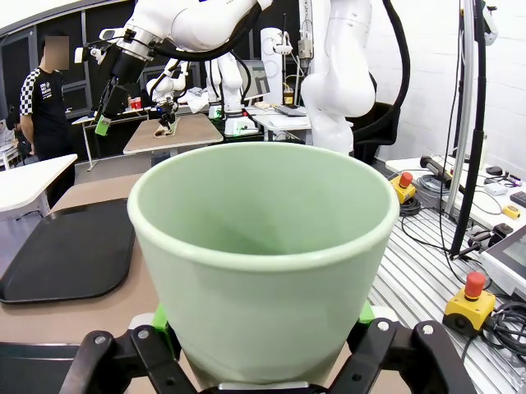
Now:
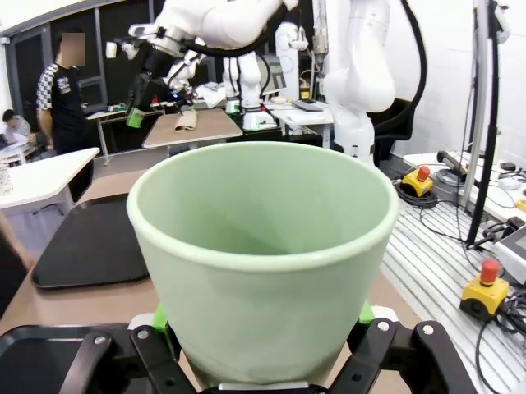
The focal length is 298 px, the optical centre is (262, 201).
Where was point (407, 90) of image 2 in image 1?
[389, 94]
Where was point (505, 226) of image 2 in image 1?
[492, 233]
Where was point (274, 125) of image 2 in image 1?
[256, 130]
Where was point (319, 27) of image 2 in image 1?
[305, 31]
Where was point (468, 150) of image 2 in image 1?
[453, 155]
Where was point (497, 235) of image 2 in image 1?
[483, 244]
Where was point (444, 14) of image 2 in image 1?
[430, 18]
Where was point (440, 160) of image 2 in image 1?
[423, 165]
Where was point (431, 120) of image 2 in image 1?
[417, 124]
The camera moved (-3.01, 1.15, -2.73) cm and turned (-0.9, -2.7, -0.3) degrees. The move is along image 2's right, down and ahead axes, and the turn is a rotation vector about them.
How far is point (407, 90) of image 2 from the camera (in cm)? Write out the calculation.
Match in image 1: (389, 94)
Lens distortion: too large to triangulate
Estimated depth ≈ 285.0 cm
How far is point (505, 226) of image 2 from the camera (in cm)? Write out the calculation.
Match in image 1: (492, 233)
Lens distortion: too large to triangulate
Estimated depth ≈ 62.9 cm
